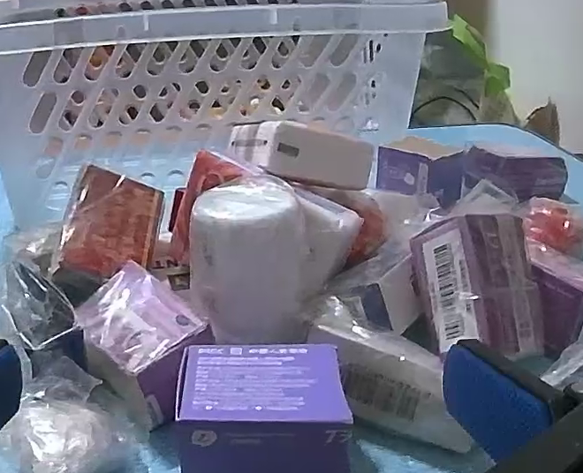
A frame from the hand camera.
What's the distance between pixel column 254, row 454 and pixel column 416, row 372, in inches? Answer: approx 2.5in
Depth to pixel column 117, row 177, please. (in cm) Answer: It's about 30.3cm away.
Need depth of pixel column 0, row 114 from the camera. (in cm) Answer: 32.1cm or so.
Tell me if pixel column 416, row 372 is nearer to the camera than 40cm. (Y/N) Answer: Y
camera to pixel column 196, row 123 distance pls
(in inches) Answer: That's 13.6in.
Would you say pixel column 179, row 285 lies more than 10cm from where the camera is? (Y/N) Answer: Y
